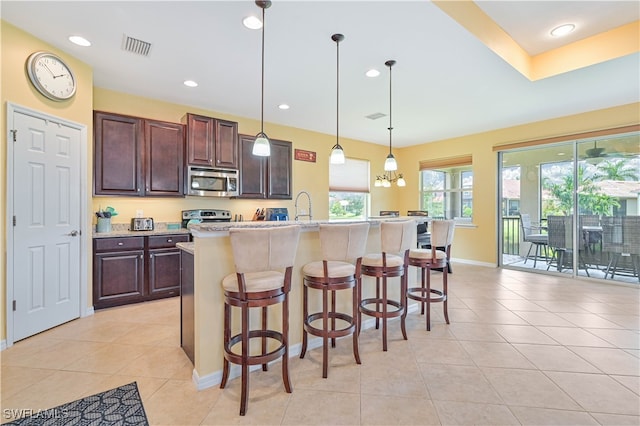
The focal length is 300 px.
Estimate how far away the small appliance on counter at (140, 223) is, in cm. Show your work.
Edges: (130, 224), (154, 224)
True size ≈ 31.6 cm
Apparent size = 154 - 130 = 24 px
Distance = focal length × true size / apparent size = 300 × 31.6 / 24 = 395.0 cm
